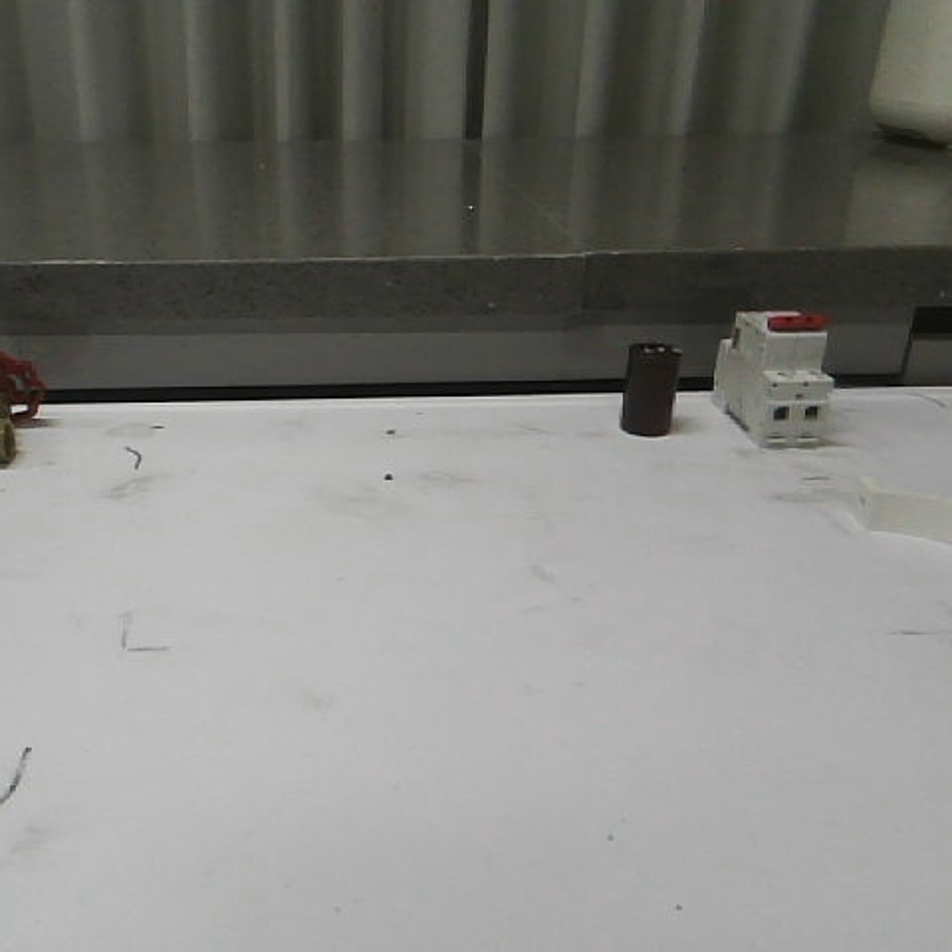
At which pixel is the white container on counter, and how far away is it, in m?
(919, 82), 1.014 m
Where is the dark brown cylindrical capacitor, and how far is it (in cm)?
(651, 371), 57.5 cm
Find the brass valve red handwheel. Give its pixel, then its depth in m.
(2, 389), 0.600 m
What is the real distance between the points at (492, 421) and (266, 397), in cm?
15.5
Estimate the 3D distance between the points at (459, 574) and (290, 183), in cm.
89.0
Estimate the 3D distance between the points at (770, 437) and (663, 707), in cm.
26.6
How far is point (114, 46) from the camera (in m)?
1.191
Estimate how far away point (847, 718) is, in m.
0.359
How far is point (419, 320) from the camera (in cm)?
63.6
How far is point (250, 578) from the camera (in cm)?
45.6
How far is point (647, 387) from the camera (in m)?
0.577
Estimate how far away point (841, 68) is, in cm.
126.3
